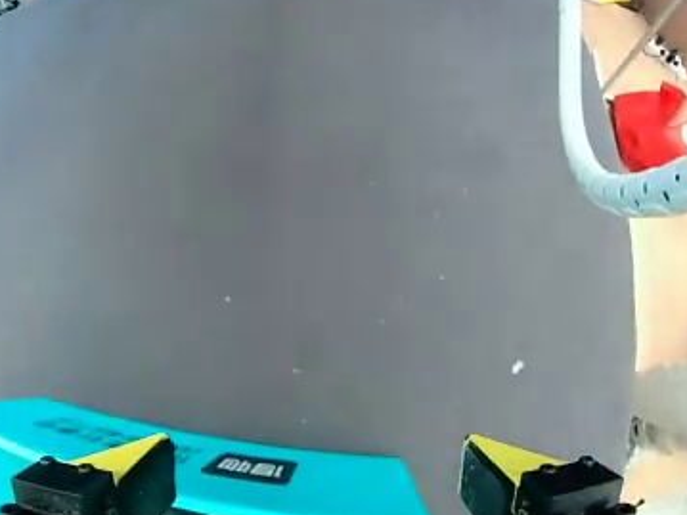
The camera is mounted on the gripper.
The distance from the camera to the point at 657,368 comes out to 100 cm.
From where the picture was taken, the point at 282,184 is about 36 cm away.
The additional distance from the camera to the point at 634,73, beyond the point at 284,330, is 92 cm.
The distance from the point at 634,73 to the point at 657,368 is 117 cm.
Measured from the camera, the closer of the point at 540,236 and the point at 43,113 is the point at 540,236.
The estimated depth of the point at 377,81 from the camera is 38 cm.
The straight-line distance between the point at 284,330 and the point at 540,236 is 24 cm.
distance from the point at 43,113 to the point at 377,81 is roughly 42 cm
